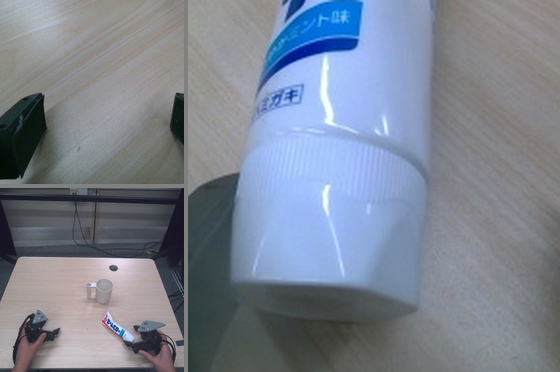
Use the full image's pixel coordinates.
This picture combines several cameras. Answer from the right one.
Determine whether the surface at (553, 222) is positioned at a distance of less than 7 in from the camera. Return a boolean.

true

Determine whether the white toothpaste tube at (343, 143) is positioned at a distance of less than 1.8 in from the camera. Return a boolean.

false

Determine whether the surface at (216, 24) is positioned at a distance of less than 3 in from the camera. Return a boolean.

false

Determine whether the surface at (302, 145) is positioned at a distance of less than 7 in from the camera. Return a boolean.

true

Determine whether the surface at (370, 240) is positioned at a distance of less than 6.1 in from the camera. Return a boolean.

true

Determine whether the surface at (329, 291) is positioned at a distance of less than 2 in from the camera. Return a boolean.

false

